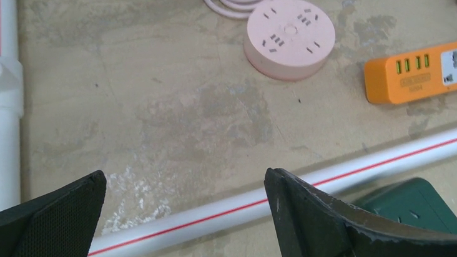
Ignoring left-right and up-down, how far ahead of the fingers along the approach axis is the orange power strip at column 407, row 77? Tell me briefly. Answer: 13.6cm from the fingertips.
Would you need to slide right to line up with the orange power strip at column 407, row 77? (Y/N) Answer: Y.
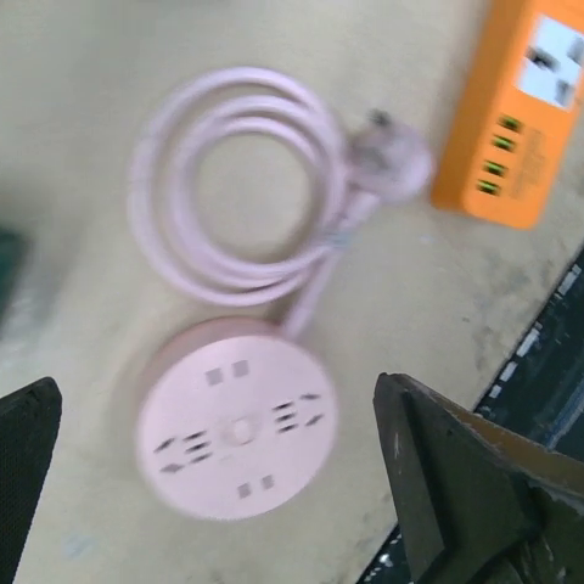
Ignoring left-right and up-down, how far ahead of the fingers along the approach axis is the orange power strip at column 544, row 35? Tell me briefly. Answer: 17.3cm from the fingertips.
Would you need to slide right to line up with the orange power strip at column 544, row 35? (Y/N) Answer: Y.
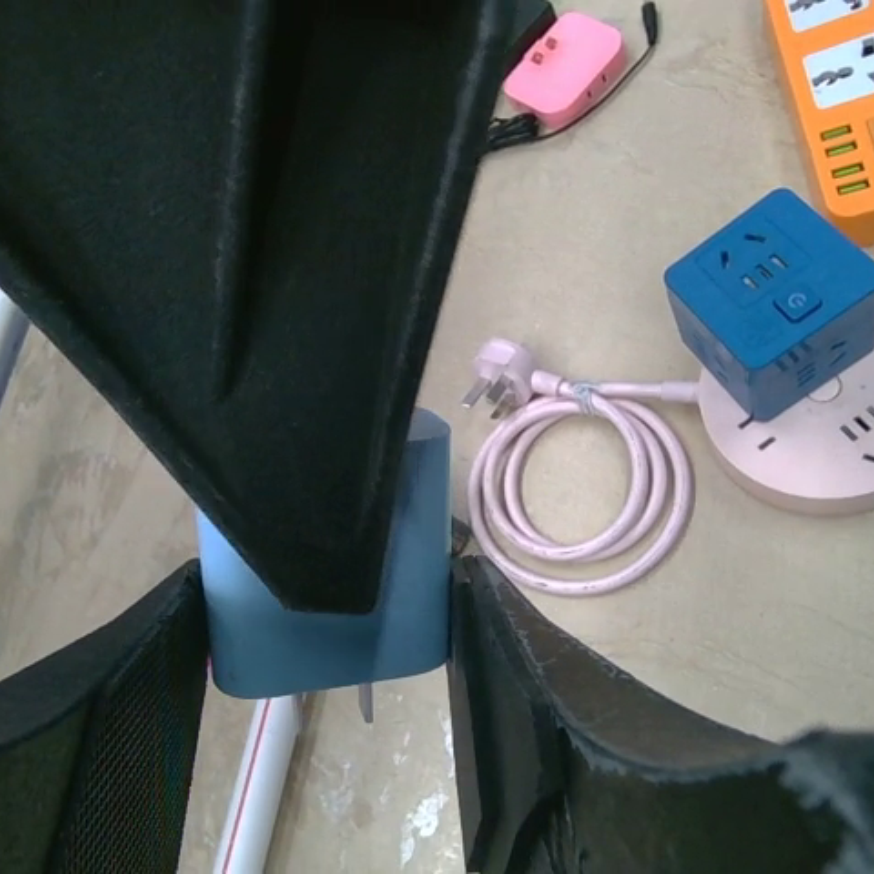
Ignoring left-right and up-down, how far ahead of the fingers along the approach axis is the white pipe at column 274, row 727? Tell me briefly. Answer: 8.0cm from the fingertips.
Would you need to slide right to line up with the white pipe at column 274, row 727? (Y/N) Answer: N.
